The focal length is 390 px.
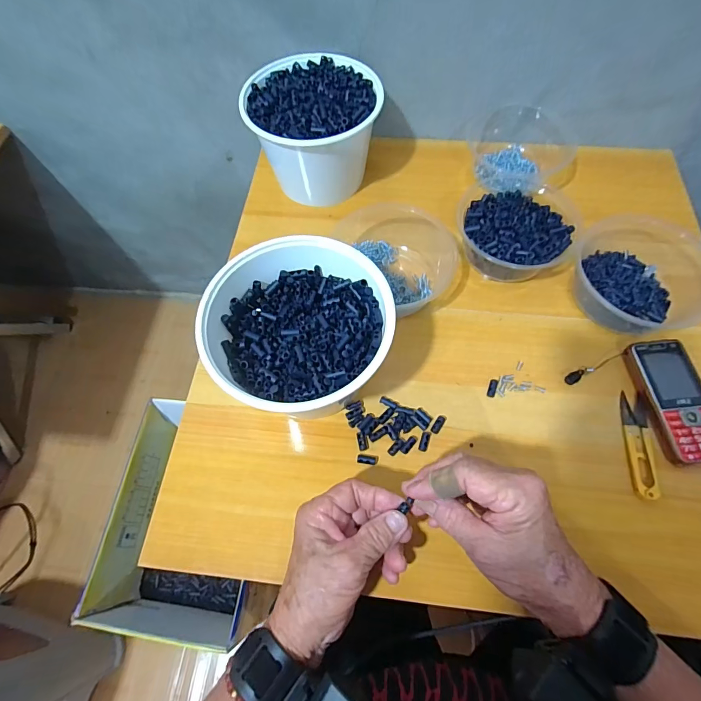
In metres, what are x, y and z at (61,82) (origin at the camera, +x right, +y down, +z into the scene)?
(-0.435, -0.403, 0.593)

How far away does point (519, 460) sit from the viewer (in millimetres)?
390

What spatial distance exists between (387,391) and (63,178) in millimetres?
778

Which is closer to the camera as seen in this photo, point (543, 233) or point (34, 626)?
point (543, 233)

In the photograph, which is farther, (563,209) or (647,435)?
(563,209)

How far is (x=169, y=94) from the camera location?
0.58 meters

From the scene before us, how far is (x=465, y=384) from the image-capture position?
0.42 metres

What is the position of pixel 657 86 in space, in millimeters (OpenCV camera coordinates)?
(393, -338, 505)

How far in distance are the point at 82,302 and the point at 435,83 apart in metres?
1.06

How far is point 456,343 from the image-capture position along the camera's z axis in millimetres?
450

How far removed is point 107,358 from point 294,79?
0.86 meters

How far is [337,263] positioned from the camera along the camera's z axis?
391mm

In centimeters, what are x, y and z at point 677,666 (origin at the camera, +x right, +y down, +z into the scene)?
(20.5, 19.8, 24.7)

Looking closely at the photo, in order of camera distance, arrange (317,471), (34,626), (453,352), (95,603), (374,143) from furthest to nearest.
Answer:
(34,626) > (95,603) > (374,143) > (453,352) > (317,471)

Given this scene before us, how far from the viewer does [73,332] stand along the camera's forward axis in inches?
42.04

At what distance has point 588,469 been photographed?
38.5 cm

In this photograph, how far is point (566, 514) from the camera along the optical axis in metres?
0.38

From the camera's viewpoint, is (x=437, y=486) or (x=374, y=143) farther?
(x=374, y=143)

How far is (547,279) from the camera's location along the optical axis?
0.48 meters

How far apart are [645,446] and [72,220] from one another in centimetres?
110.8

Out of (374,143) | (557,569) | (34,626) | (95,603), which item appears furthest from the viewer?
(34,626)

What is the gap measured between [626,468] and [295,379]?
0.33m

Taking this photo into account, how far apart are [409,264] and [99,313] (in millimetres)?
952
